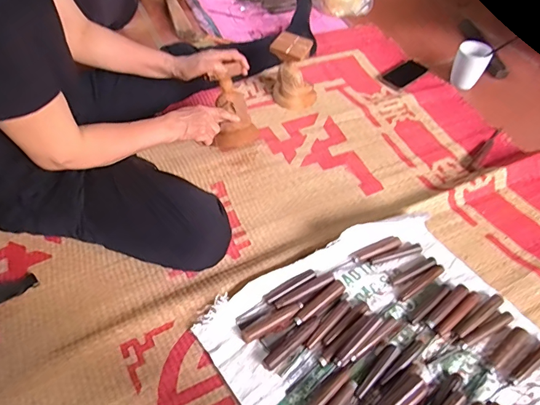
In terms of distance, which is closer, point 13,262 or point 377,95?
point 13,262

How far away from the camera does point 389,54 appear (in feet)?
4.147

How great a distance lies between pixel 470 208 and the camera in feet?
2.853

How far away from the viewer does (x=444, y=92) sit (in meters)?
1.124

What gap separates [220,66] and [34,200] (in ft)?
1.401

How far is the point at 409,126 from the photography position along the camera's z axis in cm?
103.9

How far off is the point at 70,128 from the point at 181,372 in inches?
16.41

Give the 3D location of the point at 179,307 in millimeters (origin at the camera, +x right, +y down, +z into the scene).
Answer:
(-156, 182, 703)

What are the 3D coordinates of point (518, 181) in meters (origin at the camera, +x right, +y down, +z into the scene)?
(0.559, -0.048, 0.912)

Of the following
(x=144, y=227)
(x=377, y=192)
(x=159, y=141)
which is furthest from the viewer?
(x=377, y=192)

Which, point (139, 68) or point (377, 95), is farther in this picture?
point (377, 95)

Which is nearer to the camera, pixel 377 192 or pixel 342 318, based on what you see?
pixel 342 318

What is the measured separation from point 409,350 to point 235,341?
0.285 m

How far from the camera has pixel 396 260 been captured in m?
0.774

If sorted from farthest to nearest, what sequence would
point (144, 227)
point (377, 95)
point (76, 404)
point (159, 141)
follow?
point (377, 95) > point (159, 141) > point (144, 227) > point (76, 404)

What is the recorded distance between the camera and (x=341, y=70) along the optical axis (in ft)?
3.854

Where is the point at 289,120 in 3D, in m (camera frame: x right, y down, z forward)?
(0.051, -0.208, 1.035)

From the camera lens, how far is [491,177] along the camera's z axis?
2.901ft

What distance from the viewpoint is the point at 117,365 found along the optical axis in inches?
25.47

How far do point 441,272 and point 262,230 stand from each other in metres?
0.350

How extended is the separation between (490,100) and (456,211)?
43.0 cm

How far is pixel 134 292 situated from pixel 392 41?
1089mm

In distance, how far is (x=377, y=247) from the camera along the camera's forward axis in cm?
78.7
